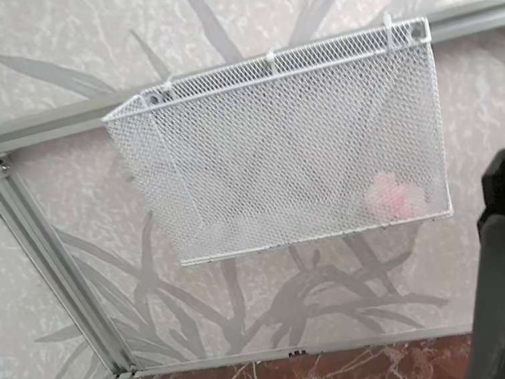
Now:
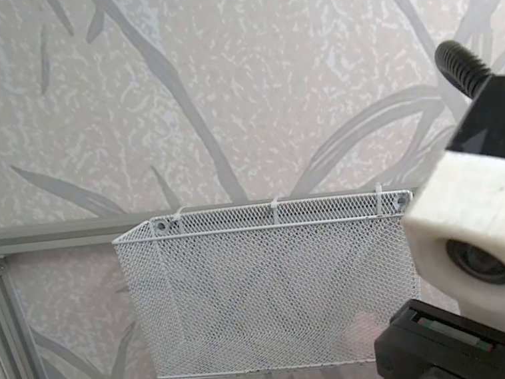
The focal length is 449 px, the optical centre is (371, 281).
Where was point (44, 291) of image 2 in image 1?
[57, 187]
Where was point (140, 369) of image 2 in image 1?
[167, 257]
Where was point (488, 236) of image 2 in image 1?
moved
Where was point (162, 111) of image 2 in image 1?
out of view
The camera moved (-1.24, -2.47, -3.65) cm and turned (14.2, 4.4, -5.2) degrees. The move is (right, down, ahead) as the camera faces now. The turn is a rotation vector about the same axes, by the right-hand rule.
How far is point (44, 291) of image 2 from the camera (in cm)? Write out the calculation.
Same point in image 1: (57, 187)
Lens distortion: small, but non-square pixels can throw off triangulation
Depth ≈ 65.5 cm
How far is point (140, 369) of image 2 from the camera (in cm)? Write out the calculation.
Same point in image 1: (167, 257)
Lens distortion: small, but non-square pixels can throw off triangulation
Depth ≈ 69.8 cm
